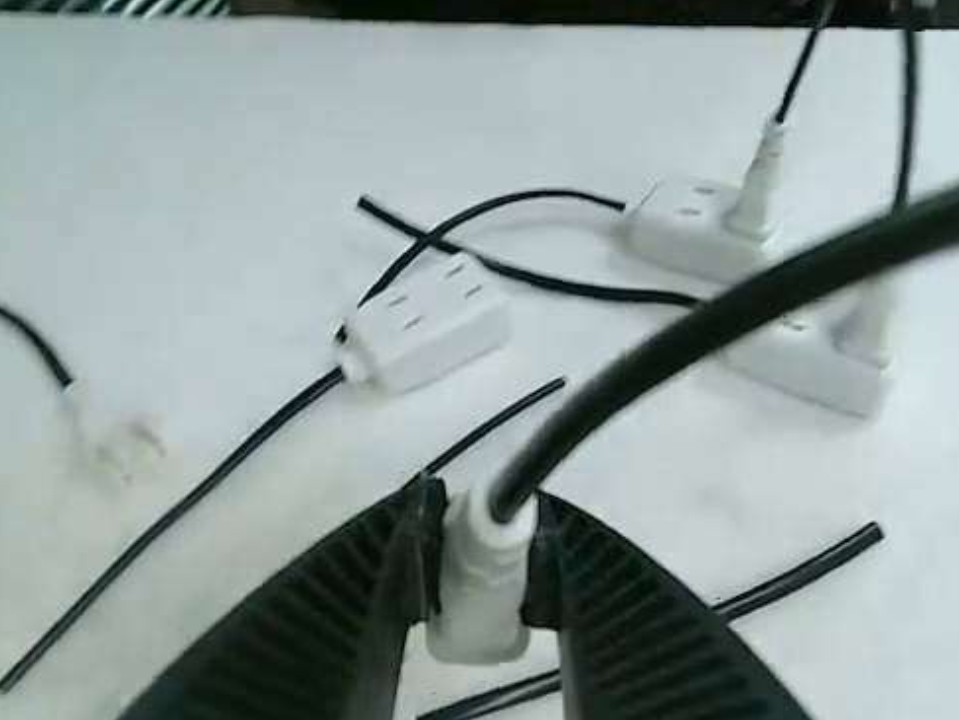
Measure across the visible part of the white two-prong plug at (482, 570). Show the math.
Real span ≈ 1.3 cm
Opposite edges: (440, 568), (525, 573)
Apparent span = √((525 − 440)² + (573 − 568)²) = 85 px
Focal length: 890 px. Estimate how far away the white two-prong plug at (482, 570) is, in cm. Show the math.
Distance from the camera = focal length × real span ÷ apparent span = 890 × 1.3 ÷ 85 = 13.6 cm
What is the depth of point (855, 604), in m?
0.228
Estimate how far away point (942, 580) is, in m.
0.230
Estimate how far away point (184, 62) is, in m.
0.470
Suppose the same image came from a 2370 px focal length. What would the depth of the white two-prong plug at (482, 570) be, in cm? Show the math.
Distance from the camera = focal length × real span ÷ apparent span = 2370 × 1.3 ÷ 85 = 36.2 cm
